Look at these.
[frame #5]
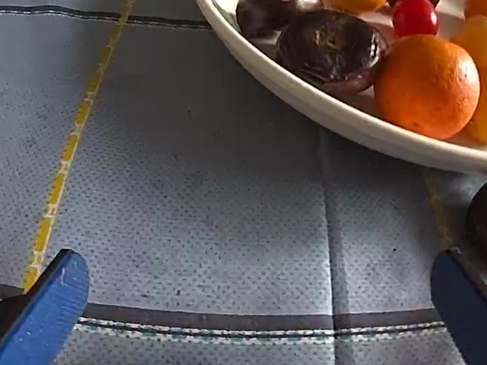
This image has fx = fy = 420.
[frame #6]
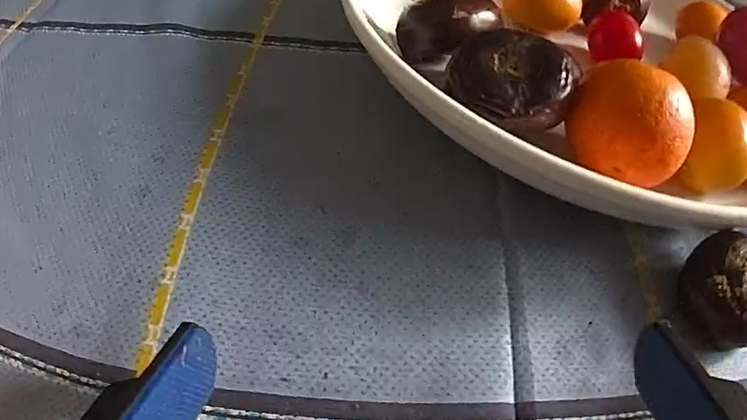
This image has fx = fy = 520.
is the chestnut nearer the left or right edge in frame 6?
Right
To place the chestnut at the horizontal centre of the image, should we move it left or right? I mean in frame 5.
Left
